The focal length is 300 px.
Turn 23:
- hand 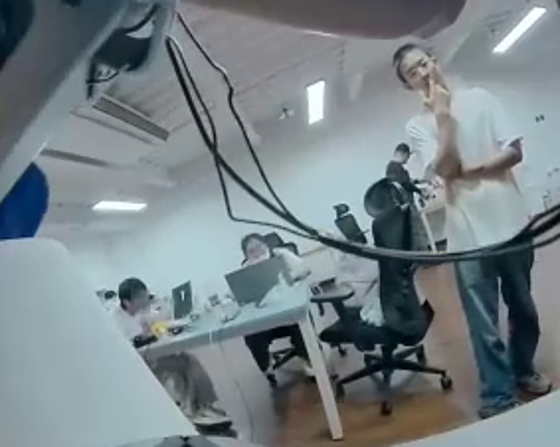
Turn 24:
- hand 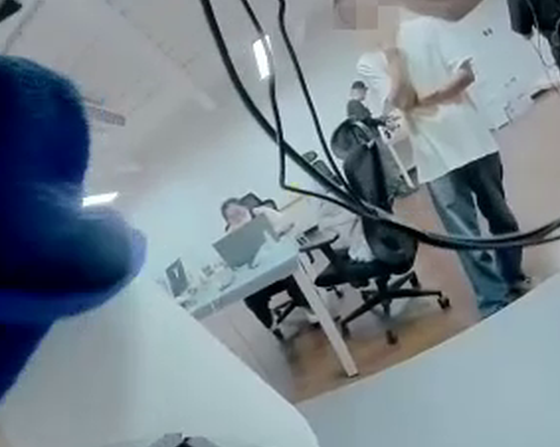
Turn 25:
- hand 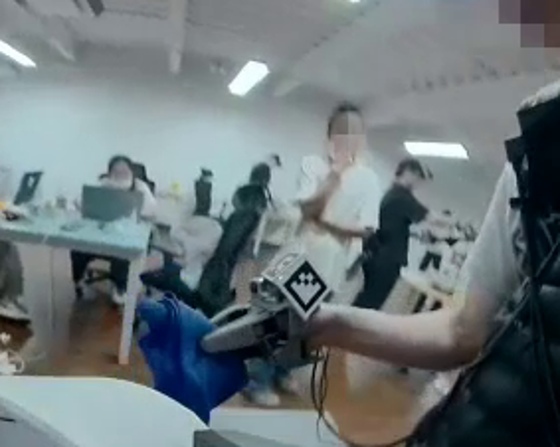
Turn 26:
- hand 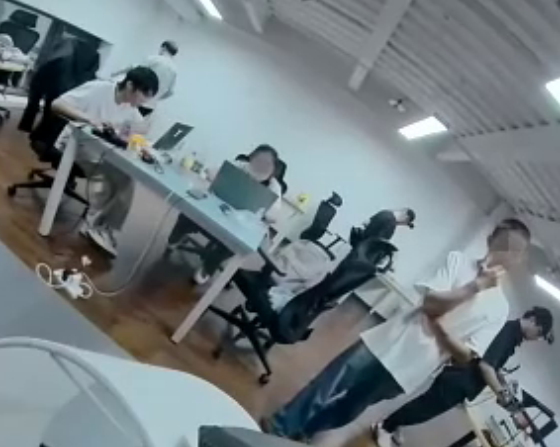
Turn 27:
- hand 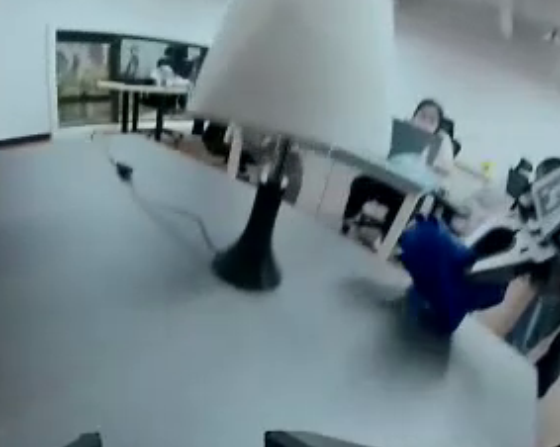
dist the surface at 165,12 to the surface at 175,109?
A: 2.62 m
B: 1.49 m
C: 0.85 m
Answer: B
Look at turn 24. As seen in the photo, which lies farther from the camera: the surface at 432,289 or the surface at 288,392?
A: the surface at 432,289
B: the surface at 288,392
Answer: A
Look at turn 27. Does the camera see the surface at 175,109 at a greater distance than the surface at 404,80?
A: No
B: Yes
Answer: A
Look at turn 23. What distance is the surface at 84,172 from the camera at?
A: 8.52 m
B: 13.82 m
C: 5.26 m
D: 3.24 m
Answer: D
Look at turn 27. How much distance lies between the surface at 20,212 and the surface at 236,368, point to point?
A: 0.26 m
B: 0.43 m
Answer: B
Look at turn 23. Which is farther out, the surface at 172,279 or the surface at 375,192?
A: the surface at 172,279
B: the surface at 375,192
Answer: A
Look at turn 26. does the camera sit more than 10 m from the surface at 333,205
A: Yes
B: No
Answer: B
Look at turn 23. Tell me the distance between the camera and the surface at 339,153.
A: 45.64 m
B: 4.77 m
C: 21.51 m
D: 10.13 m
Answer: B
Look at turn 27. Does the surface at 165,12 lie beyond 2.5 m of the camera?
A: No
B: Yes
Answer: B
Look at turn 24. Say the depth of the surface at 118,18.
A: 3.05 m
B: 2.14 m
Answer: B
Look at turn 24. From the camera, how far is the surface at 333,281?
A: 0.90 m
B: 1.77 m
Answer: B
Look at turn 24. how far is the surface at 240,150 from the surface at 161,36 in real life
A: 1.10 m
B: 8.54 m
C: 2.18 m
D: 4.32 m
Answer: C
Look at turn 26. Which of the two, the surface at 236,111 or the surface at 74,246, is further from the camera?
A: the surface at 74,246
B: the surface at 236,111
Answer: B
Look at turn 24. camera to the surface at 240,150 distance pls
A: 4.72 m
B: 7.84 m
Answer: A
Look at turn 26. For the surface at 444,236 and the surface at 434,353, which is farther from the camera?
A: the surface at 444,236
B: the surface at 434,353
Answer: A
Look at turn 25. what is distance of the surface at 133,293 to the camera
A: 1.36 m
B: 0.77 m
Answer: A
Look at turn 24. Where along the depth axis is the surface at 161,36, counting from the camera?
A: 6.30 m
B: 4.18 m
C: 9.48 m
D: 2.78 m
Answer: D
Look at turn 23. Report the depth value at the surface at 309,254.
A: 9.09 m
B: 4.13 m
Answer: B
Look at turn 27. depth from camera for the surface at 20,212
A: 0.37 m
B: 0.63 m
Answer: A
